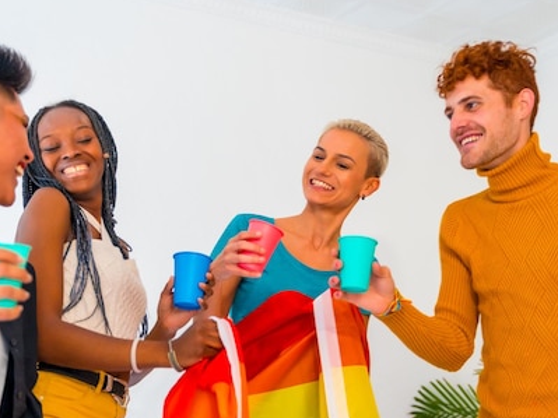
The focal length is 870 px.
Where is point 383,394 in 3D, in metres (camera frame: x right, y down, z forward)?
(0.61, 1.09, 5.09)

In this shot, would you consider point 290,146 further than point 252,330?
Yes

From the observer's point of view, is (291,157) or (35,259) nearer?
(35,259)

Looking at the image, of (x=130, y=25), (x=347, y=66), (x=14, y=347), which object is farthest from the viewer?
(x=347, y=66)

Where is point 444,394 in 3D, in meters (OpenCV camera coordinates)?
(0.94, 1.06, 4.98)

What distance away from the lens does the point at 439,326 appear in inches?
86.4

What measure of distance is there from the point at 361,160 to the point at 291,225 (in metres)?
0.29

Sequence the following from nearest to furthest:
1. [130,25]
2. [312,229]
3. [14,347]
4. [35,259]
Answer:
[14,347], [35,259], [312,229], [130,25]

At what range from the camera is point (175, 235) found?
4.49 meters

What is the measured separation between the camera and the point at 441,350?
2.20 meters

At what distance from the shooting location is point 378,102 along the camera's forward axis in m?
5.46

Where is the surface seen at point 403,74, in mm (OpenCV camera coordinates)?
(792, -857, 5607)

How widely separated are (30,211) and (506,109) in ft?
4.07

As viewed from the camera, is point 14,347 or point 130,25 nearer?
point 14,347

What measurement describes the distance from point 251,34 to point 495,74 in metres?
2.87

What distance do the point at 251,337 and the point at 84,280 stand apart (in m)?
0.45

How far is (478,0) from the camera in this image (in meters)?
5.11

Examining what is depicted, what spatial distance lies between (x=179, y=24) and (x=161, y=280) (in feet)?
4.67

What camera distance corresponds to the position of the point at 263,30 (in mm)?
5058

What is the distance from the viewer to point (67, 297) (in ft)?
6.72

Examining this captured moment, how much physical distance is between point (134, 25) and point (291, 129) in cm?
109

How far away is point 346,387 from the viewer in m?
2.14

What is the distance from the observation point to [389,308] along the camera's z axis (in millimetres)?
2132
